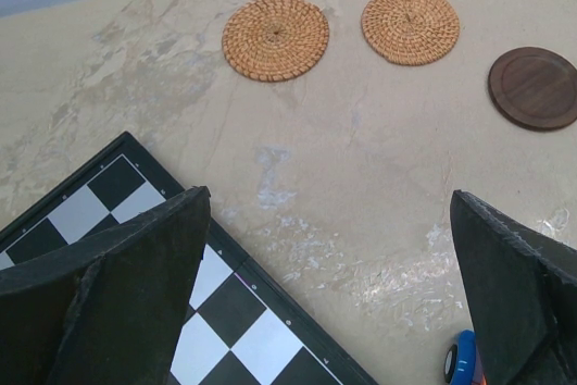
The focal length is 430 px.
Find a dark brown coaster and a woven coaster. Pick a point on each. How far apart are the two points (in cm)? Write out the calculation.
Dark brown coaster: pixel (537, 89), depth ≈ 39.0 cm
Woven coaster: pixel (276, 36), depth ≈ 42.6 cm
Offset across the image ≈ 25.4 cm
Depth offset = 42.6 - 39.0 = 3.6 cm
Total distance = sqrt(offset across the image^2 + depth offset^2) = sqrt(25.4^2 + 3.6^2) = 25.7 cm
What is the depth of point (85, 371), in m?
0.08
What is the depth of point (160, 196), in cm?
33.6
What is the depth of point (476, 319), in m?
0.12
